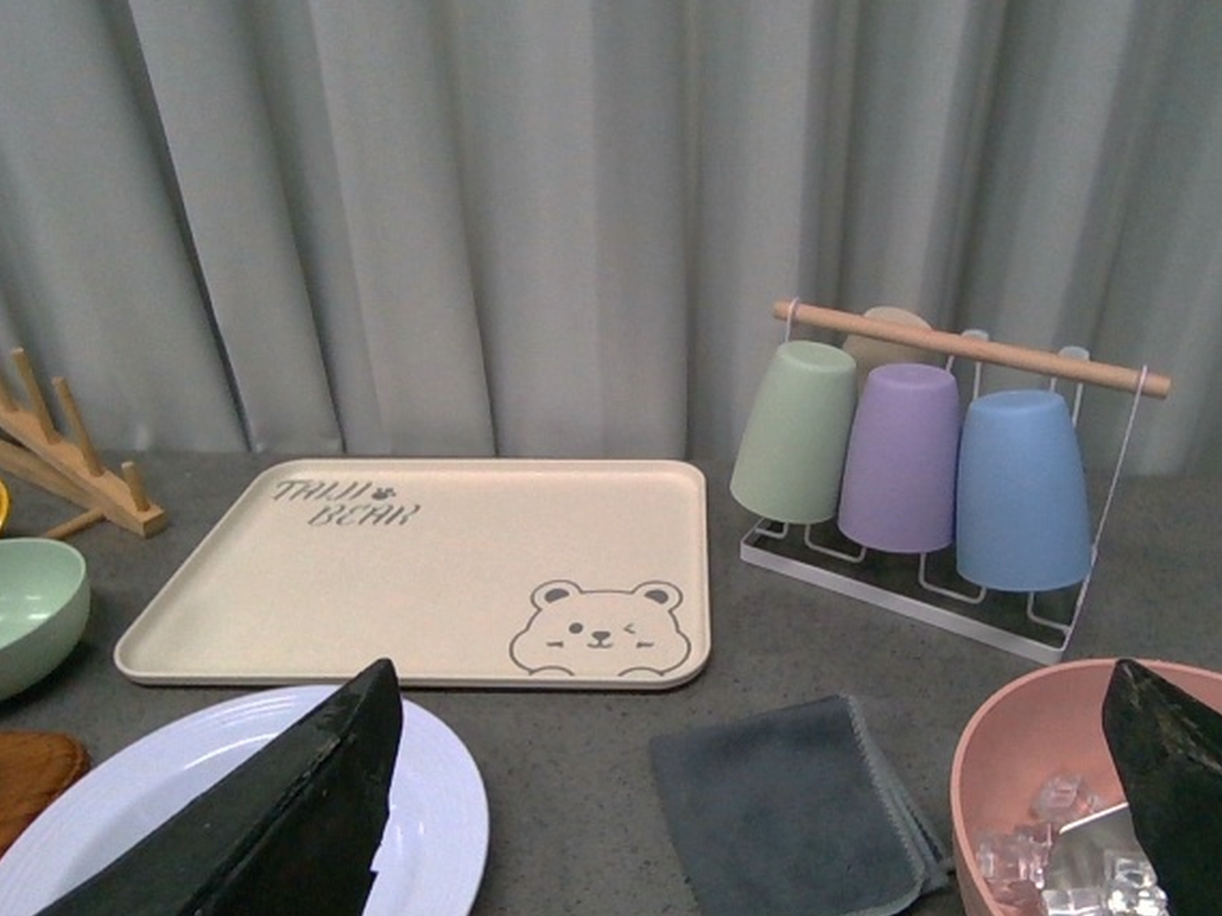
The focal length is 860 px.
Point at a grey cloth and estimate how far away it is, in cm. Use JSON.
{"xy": [803, 820], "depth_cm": 42.7}
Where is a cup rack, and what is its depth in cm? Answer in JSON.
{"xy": [964, 347], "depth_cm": 54.9}
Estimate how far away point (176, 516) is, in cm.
70.3
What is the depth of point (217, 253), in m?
0.681
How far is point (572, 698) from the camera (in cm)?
51.9
